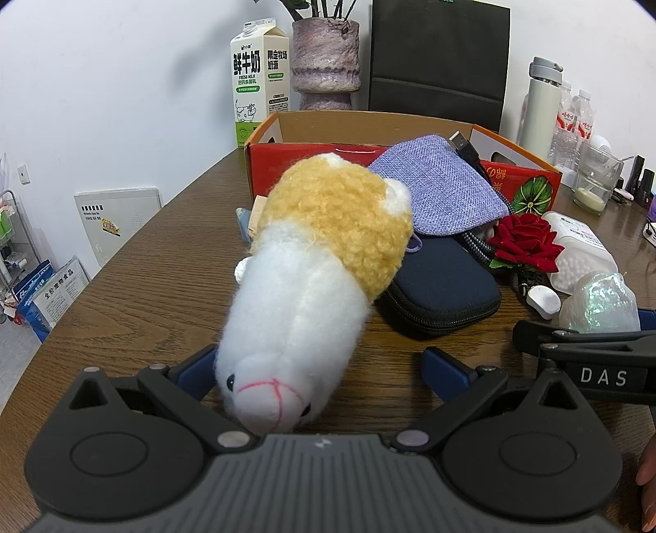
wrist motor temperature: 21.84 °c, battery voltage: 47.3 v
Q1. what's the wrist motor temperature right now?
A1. 21.84 °c

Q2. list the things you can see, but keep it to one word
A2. plush

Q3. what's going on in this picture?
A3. a black gripper reaches toward a white and tan plush animal on a dark wooden table cluttered with a box, a dark zip case, a red fake rose, bottles and other odds and ends.

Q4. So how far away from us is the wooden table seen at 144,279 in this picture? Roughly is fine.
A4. 208 millimeters

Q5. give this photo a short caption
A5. plush toy on a cluttered table

